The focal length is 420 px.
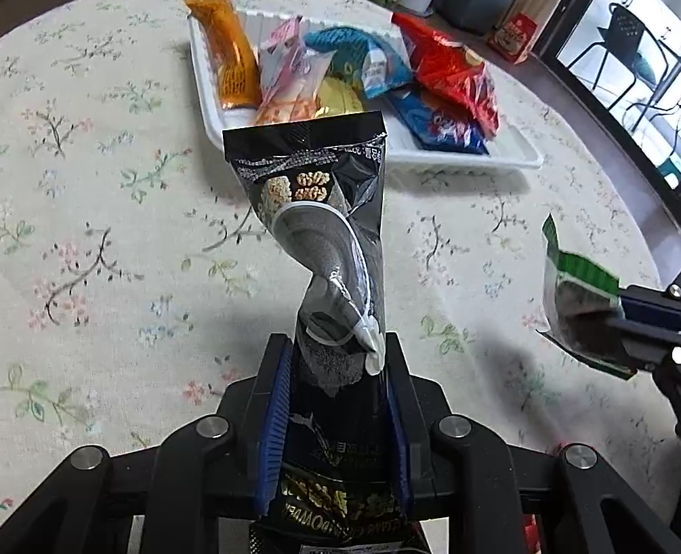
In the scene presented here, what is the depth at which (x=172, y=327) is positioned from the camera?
0.17 meters

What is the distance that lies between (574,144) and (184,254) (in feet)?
1.52

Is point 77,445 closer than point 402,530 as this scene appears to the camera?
No

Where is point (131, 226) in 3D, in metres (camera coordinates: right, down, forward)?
(-0.106, -0.024, 0.193)

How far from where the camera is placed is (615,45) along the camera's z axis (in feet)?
6.44

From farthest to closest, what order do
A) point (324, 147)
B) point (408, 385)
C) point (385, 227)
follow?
1. point (385, 227)
2. point (324, 147)
3. point (408, 385)

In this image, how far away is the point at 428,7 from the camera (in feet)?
6.49

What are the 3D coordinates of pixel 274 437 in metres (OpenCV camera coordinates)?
(-0.014, 0.034, 0.083)

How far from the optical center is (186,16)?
32.9 centimetres

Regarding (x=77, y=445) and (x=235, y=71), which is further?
(x=235, y=71)

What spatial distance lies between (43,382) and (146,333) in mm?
52

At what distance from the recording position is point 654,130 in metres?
2.11

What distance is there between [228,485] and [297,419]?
3.3 centimetres

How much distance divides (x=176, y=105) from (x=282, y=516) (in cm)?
25.8

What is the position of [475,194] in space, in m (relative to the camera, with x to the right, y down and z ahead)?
(0.103, -0.061, 0.303)

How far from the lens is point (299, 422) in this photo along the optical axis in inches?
3.91

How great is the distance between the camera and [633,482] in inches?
7.62

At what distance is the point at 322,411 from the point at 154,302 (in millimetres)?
115

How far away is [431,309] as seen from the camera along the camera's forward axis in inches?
8.78

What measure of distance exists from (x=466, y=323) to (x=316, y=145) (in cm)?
14.5

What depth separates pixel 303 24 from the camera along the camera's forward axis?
0.32 meters

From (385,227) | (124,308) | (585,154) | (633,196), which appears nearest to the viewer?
(124,308)

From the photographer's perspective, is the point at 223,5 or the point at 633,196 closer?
the point at 223,5
